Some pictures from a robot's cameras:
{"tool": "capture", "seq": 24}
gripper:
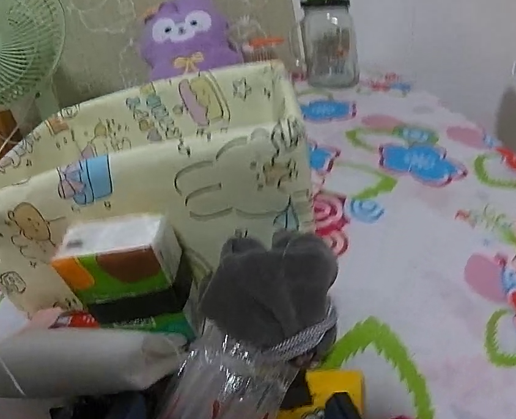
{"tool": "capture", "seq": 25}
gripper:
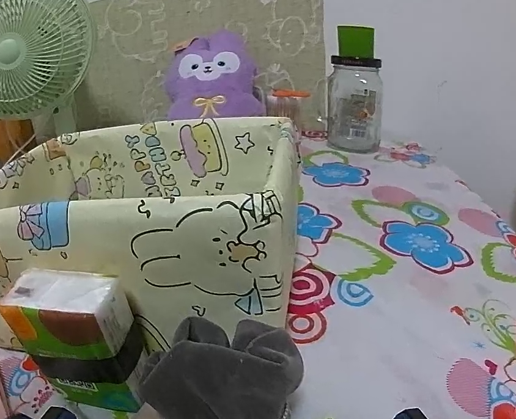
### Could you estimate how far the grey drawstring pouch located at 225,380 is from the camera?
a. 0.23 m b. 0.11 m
b

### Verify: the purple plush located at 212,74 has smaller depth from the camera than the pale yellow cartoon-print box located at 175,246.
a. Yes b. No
b

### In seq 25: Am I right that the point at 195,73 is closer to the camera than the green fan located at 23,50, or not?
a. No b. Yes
a

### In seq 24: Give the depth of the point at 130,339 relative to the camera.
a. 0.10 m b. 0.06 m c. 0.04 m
a

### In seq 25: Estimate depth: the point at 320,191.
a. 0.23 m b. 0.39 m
b

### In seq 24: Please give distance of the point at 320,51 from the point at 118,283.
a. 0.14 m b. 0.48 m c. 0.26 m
b

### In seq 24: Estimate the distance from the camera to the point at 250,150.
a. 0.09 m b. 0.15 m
b

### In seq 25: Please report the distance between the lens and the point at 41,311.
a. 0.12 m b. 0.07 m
a

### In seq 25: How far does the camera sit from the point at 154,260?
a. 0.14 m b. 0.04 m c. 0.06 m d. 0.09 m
a

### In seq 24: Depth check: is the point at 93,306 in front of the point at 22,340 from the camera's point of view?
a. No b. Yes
a

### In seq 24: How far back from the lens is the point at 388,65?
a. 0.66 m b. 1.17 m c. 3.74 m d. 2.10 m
a

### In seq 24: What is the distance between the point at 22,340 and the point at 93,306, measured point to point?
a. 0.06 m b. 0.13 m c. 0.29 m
a

